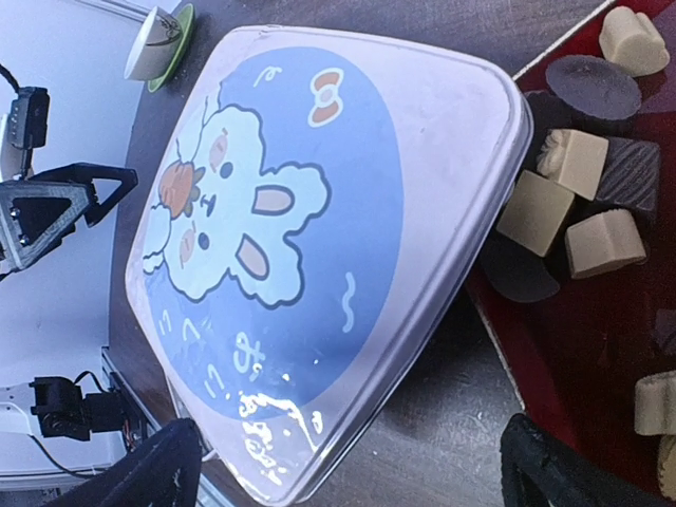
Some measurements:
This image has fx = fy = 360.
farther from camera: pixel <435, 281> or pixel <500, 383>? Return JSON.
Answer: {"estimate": "pixel <500, 383>"}
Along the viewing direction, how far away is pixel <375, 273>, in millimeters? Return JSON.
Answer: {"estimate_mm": 100}
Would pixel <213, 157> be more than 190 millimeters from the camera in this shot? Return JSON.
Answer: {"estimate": false}
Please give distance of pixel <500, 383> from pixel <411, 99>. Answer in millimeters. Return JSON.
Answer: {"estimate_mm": 109}
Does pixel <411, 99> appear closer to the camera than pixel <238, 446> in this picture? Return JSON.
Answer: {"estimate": true}
